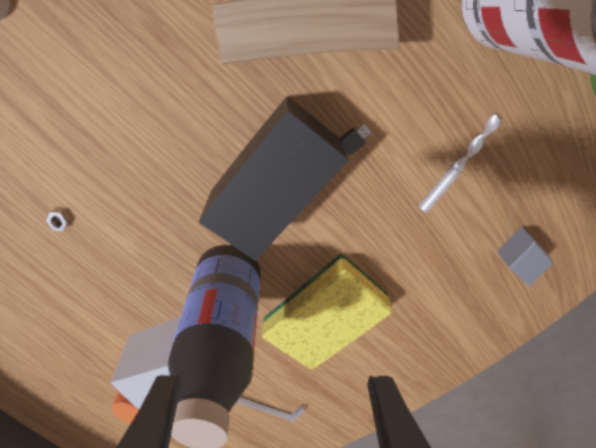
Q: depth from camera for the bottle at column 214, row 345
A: 20.9 cm
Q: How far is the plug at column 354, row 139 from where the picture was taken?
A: 25.8 cm
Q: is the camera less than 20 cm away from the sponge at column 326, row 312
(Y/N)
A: N
